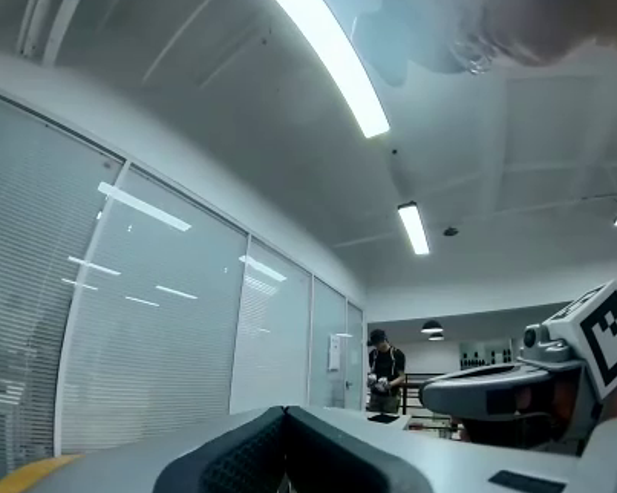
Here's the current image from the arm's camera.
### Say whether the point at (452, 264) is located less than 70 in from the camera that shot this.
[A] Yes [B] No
[B]

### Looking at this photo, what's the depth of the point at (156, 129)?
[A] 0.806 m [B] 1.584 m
[B]

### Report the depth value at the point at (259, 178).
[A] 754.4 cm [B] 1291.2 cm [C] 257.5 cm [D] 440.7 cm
[C]

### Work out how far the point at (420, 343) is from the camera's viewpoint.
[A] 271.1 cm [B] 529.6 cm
[B]

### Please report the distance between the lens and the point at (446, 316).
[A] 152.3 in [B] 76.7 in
[A]

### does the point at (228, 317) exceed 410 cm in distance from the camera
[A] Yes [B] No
[B]

